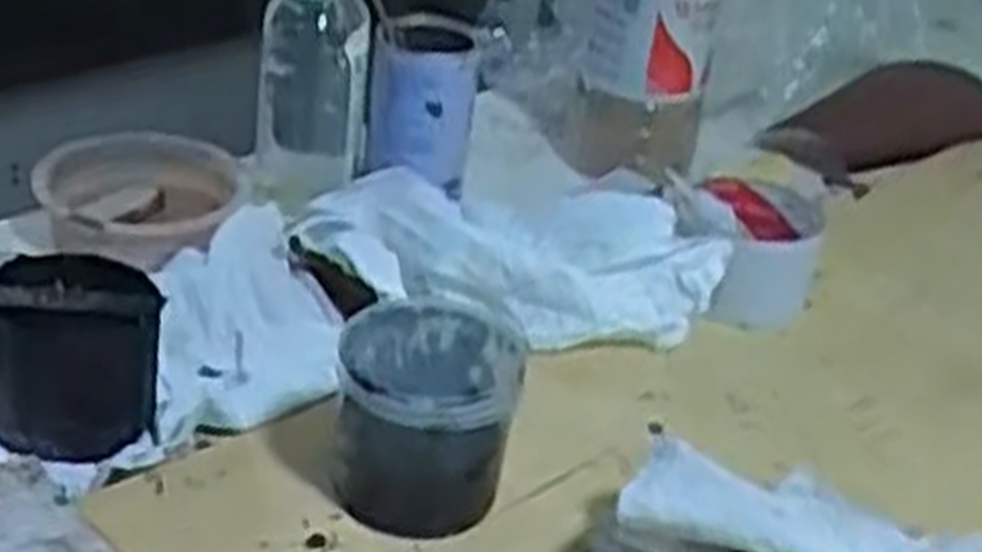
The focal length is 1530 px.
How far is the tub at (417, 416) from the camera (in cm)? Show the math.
Endpoints: (430, 296), (430, 539)
True span ≈ 11.1 cm
Span in the image = 539 - 296 = 243 px
Depth = focal length × true span / span in the image = 1530 × 11.1 / 243 = 69.9 cm
